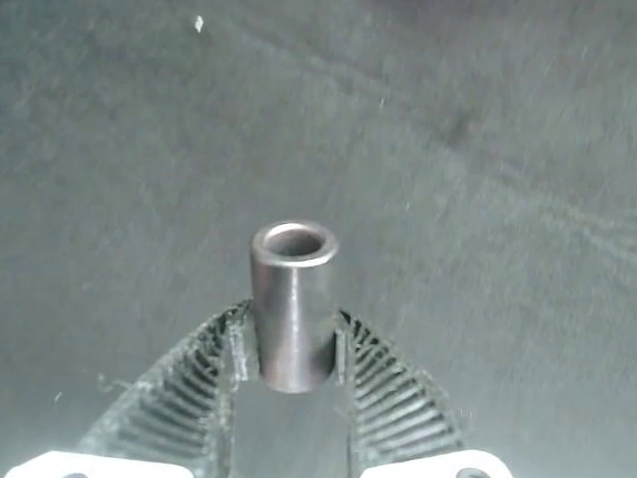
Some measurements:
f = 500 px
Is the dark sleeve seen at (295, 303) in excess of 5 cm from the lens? Yes
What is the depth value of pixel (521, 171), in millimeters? About 238 mm
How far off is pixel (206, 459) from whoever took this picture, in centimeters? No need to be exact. About 8 cm
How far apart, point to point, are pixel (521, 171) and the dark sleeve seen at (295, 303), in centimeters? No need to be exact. About 17 cm
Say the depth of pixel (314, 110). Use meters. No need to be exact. About 0.22 m
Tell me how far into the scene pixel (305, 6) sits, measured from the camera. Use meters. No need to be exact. About 0.21 m
